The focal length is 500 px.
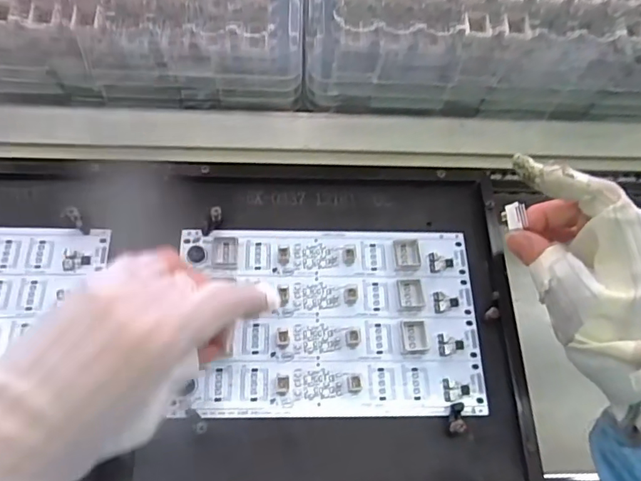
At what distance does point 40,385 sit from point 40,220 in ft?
0.655

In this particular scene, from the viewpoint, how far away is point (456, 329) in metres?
0.354

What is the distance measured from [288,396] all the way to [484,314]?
0.485 feet

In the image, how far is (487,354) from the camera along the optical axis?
34.7cm

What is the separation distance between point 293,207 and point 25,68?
22.9 cm

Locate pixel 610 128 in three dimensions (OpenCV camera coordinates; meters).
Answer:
(0.237, -0.092, 0.415)

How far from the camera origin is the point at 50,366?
206 millimetres

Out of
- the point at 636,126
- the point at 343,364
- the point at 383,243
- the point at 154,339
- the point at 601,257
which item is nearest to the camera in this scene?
the point at 154,339

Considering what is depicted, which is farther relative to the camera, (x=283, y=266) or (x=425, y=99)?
(x=425, y=99)

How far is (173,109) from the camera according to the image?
1.297 feet

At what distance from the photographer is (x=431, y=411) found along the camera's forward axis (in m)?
0.330

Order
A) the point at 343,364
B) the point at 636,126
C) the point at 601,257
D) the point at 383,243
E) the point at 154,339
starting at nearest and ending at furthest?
the point at 154,339, the point at 601,257, the point at 343,364, the point at 383,243, the point at 636,126

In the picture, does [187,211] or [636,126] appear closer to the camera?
[187,211]

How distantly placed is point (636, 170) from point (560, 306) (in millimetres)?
211

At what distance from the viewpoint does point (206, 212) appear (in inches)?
14.58

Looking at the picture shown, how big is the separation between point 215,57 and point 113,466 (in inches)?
11.24

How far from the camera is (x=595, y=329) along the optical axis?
0.277 meters

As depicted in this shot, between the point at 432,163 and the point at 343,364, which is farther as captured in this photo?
the point at 432,163

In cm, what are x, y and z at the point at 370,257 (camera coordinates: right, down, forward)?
(3.7, 1.2, 37.0)

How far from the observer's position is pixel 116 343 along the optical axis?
20.6cm

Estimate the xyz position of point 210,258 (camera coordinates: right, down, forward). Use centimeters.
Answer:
(-7.9, 1.3, 35.8)

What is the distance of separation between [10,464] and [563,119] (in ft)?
1.417

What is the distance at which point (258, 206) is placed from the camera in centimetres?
37.7
